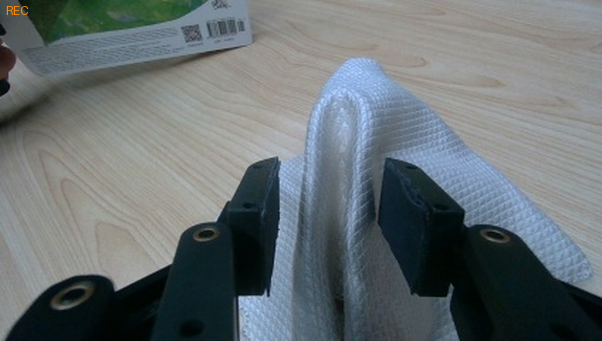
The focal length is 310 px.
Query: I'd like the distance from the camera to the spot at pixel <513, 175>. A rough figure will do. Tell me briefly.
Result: Roughly 157 mm.
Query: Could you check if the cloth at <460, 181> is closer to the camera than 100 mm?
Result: No.
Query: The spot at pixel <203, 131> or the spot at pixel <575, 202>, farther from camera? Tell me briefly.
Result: Farther: the spot at pixel <203, 131>
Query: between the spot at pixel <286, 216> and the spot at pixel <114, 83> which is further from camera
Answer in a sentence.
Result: The spot at pixel <114, 83> is the farther one.
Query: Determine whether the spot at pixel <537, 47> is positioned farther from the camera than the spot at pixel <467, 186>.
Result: Yes.
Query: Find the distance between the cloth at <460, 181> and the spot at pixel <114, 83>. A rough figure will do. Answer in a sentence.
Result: That's roughly 296 mm.
